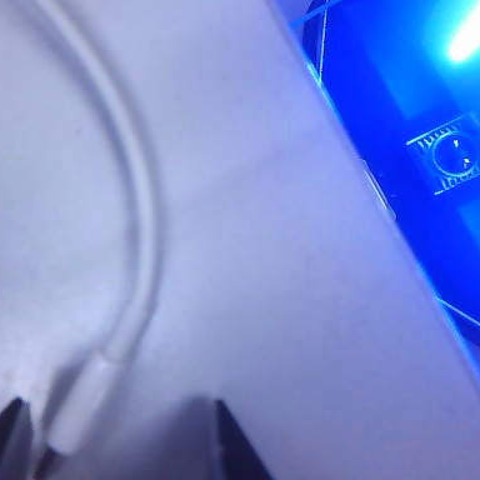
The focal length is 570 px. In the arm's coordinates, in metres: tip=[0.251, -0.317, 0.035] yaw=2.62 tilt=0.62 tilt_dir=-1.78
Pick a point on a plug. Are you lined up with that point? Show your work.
Plug: pixel (81, 403)
Where the gripper would land if lowered vertically: (141, 384)
Error right in the picture ≈ -0.011 m
Error up in the picture ≈ -0.004 m
Picture right, in the arm's axes = (cos(yaw), sin(yaw)) = (cos(2.62), sin(2.62)) = (-0.867, 0.498)
Picture up, in the arm's axes = (-sin(yaw), cos(yaw)) = (-0.498, -0.867)
Move = error right * picture right + error up * picture up = -0.011 * (-0.867, 0.498) + (-0.004) * (-0.498, -0.867) = (0.012, -0.002) m
Goal = tip + move = (0.251, -0.317) + (0.012, -0.002) = (0.263, -0.319) m
Length of the move = sqrt(0.012^2 + (-0.002)^2) = 0.012 m
Lined up (within 0.02 m)? 0.012 < 0.02, so yes
